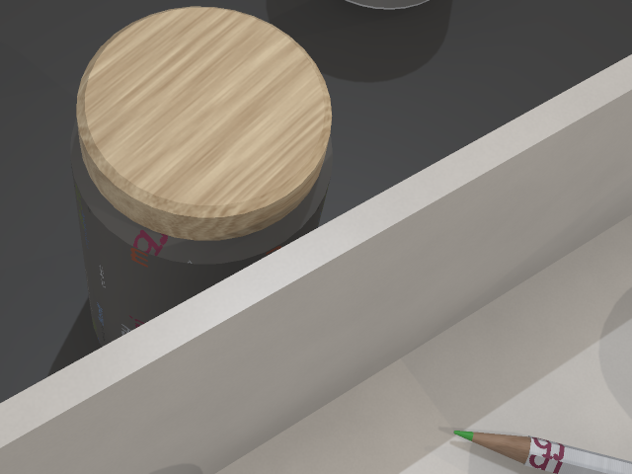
Going straight from the surface at [260, 48] to the jar at pixel [193, 158] covers 3.6cm.
Between the surface at [287, 456] and the surface at [260, 48], the more distant from the lens is the surface at [287, 456].
Between the surface at [468, 352] and the surface at [166, 184], the distance is 15.0cm.
Comparing how far the surface at [468, 352] and the jar at pixel [193, 158] are from the camera, the farther is the surface at [468, 352].
Measured point to point, the surface at [617, 391] and the surface at [89, 361] are 20.2cm apart.
The scene depth at the surface at [89, 361] is 23.0cm.
Measured from the camera, the surface at [617, 391] is 37.0cm away.
The range from the camera to the surface at [345, 445] is 35.1cm.
